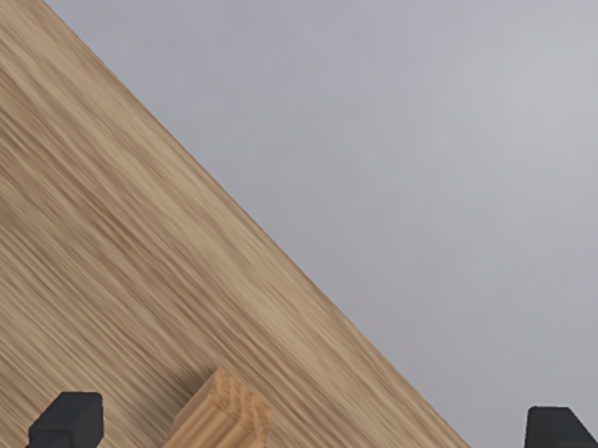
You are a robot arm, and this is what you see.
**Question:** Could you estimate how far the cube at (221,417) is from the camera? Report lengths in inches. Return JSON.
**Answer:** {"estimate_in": 10.2}

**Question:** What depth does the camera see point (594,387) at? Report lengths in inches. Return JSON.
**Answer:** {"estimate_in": 44.1}

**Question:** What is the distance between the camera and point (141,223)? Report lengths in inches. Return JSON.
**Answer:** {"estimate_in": 10.9}

